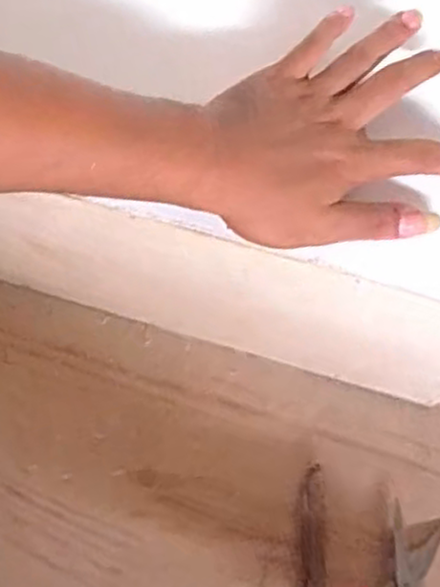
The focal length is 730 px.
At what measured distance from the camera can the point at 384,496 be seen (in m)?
0.70

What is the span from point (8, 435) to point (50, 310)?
4.45 inches

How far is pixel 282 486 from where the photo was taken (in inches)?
27.63

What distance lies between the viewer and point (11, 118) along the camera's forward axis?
0.32m

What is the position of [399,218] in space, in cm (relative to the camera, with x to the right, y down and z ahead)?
(10.0, -4.4, 42.0)

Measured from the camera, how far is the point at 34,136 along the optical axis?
1.077 ft

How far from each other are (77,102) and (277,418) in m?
0.44

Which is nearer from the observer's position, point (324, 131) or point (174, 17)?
point (324, 131)

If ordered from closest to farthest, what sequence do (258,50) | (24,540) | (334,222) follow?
(334,222) → (258,50) → (24,540)

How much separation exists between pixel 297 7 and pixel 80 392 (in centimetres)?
40.2

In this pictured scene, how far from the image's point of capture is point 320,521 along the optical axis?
693 millimetres

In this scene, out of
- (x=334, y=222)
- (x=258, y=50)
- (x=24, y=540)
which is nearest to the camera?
(x=334, y=222)

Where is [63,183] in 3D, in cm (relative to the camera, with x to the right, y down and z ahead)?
(-7.7, -5.5, 35.3)

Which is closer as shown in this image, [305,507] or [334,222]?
[334,222]

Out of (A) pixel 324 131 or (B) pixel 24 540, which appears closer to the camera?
(A) pixel 324 131

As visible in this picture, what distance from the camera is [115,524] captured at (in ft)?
2.23

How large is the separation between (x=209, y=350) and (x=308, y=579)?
0.20 metres

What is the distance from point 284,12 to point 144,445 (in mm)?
404

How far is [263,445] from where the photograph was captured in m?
0.71

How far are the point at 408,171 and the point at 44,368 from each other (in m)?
0.41

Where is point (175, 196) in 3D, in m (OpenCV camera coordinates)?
(-0.024, -0.052, 0.387)

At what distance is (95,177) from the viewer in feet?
1.17

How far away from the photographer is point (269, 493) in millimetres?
699
